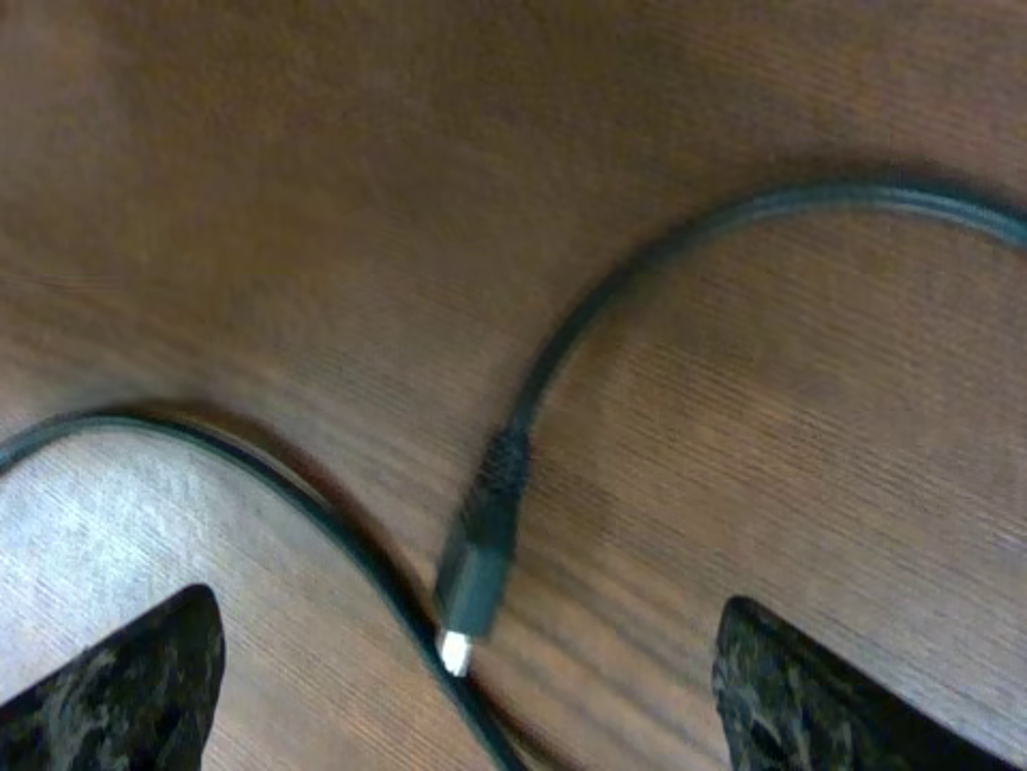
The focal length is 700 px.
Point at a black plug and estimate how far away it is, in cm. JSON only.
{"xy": [476, 557], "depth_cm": 14.5}
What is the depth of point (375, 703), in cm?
17.3
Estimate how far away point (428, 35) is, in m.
0.163
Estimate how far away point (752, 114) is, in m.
0.140
